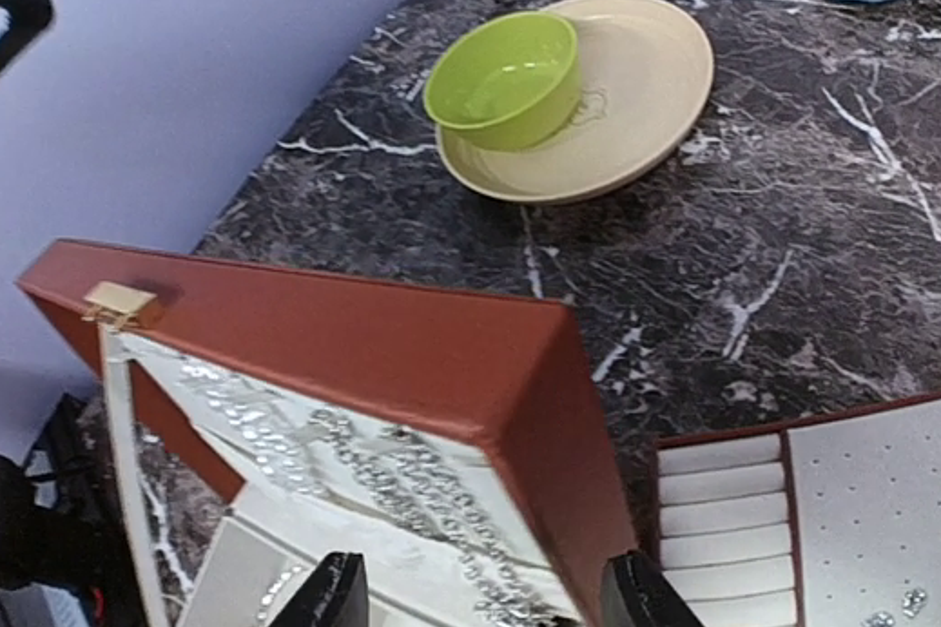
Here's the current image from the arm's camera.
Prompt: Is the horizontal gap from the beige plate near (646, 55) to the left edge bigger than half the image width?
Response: yes

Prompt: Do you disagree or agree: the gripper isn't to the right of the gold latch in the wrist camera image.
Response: disagree

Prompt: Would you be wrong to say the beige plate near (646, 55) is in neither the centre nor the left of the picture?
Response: no

